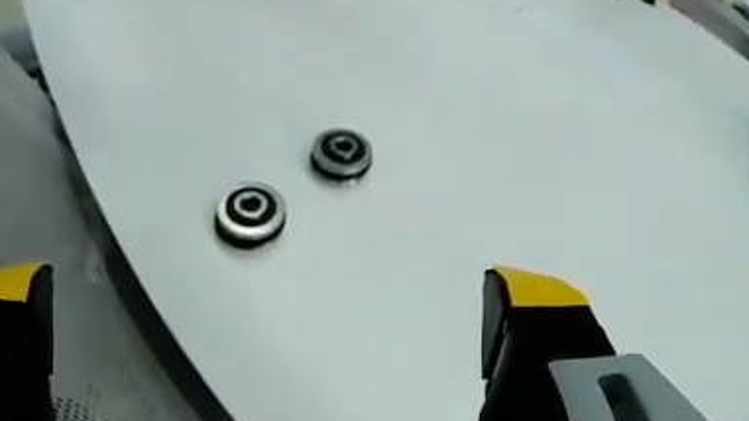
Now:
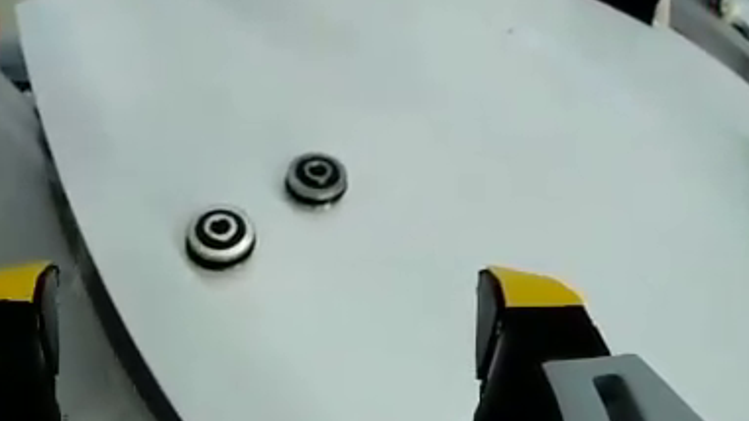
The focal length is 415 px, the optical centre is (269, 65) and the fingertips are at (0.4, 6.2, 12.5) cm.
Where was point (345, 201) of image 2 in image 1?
[370, 177]
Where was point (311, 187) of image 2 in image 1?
[337, 163]
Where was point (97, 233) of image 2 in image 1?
[121, 217]
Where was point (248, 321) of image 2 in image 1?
[280, 302]
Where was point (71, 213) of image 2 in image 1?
[94, 200]
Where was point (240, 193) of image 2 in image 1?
[267, 170]
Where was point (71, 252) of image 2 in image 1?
[92, 240]
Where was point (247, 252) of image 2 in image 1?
[278, 230]
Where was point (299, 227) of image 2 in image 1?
[327, 203]
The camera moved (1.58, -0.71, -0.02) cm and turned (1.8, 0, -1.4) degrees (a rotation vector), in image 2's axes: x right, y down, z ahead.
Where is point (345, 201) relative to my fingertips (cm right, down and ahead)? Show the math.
Same point in image 1: (370, 177)
Lens distortion: small
With the camera's turn undone = (370, 177) rotated by (-1.8, 0, 1.4) degrees = (368, 194)
Shift in x = 368 − 345 = 23 px
Pixels from centre = 368 − 269 = 99 px
Depth = (focal length × move right − pixels from centre × move ahead) / shift = (415 × 1.58 − 99 × (-0.02)) / 23 = (655.7 − (-1.98)) / 23 = 657.68 / 23 = 28.6 cm
Right of the camera ≈ 5.5 cm
Down from the camera ≈ 9.9 cm
Offset = (right, down, depth) − fingertips = (5.5, 9.9, 28.6) − (0.4, 6.2, 12.5) = (5.1, 3.7, 16.1) cm
Would the fingertips close on that exact spot? no
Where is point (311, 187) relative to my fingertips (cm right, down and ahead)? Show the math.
Same point in image 1: (337, 163)
Lens distortion: small
With the camera's turn undone = (337, 163) rotated by (-1.8, 0, 1.4) degrees = (335, 179)
Shift in x = 335 − 311 = 24 px
Pixels from centre = 335 − 269 = 66 px
Depth = (focal length × move right − pixels from centre × move ahead) / shift = (415 × 1.58 − 66 × (-0.02)) / 24 = (655.7 − (-1.32)) / 24 = 657.02 / 24 = 27.4 cm
Right of the camera ≈ 2.9 cm
Down from the camera ≈ 8.4 cm
Offset = (right, down, depth) − fingertips = (2.9, 8.4, 27.4) − (0.4, 6.2, 12.5) = (2.5, 2.2, 14.9) cm
Would the fingertips close on that exact spot? no
